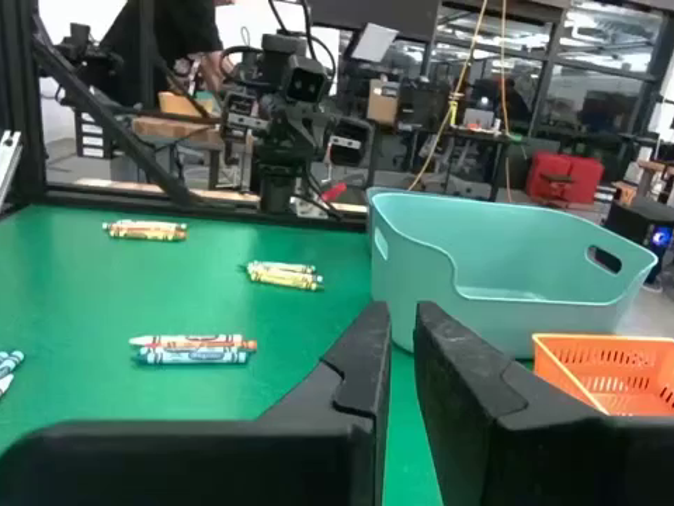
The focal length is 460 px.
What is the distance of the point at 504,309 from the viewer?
401mm

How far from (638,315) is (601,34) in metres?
3.30

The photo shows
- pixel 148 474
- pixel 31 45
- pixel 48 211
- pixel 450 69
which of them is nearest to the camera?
pixel 148 474

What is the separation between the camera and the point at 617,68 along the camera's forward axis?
4.43m

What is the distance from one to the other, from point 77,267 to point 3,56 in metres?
0.32

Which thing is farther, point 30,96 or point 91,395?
point 30,96

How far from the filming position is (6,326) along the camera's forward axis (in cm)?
40.6

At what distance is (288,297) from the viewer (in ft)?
1.69

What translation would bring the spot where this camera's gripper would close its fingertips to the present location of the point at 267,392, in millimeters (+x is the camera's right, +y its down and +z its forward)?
(-72, 92, 255)

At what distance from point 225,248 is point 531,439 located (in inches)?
23.82

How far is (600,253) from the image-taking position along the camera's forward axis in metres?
0.53

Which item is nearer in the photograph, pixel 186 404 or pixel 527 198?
pixel 186 404

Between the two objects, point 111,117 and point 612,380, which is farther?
point 111,117

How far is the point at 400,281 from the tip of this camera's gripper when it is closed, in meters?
0.31

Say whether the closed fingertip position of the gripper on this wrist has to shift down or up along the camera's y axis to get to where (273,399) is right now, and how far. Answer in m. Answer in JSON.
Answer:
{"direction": "down", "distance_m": 0.096}

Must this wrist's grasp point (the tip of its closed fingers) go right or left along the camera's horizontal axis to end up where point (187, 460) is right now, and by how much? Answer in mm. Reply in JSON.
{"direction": "left", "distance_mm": 29}

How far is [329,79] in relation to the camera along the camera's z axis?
1.873 ft

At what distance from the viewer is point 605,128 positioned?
15.012ft

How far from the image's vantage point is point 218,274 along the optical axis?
547 mm

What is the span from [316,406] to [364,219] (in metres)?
0.72

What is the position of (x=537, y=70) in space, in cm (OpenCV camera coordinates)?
(198.5, -180.3, 436.6)

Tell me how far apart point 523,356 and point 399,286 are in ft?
0.48

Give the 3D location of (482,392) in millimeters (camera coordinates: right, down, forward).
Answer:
(21, 20, 64)

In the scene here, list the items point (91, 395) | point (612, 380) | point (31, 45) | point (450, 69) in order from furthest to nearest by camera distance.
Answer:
point (450, 69), point (31, 45), point (612, 380), point (91, 395)

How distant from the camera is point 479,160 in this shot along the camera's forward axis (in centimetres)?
457.0

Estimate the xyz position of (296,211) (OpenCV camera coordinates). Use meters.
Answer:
(-0.065, -0.069, 0.770)

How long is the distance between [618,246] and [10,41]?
790mm
